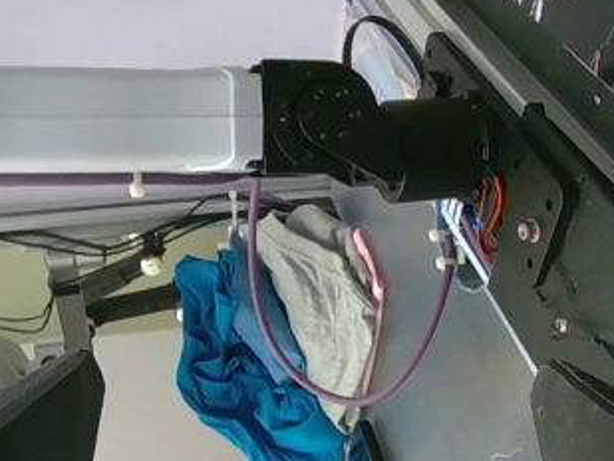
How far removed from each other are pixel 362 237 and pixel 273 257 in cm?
10.8

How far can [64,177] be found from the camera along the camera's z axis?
0.42m

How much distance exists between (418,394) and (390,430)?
0.09 m

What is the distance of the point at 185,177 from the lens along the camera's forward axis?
438 mm

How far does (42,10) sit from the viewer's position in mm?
679

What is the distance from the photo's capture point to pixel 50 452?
0.390ft

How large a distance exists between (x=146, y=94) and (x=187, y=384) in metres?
0.51

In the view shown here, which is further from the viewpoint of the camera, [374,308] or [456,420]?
[374,308]

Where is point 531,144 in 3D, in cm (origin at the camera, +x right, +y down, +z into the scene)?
(12.3, -4.7, 42.6)

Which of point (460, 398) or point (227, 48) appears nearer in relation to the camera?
point (460, 398)

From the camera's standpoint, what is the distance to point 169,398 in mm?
2629

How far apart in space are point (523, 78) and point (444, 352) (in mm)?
223

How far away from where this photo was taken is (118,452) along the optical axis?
2484 mm

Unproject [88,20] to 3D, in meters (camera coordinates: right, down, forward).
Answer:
(-0.192, -0.184, 0.695)

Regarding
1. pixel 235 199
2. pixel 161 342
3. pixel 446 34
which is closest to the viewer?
pixel 446 34

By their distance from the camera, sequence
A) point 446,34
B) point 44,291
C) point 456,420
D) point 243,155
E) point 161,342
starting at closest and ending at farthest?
point 243,155 → point 446,34 → point 456,420 → point 44,291 → point 161,342

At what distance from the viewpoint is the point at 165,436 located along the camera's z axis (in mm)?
2529

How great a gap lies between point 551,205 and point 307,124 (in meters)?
0.14

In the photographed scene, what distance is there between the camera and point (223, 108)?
41.4 centimetres

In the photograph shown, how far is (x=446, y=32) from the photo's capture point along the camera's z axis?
533mm

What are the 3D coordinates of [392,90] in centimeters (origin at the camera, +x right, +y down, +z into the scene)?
(6.9, -11.3, 63.6)

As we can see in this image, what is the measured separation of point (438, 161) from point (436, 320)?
0.15 metres

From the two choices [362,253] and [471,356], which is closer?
[471,356]
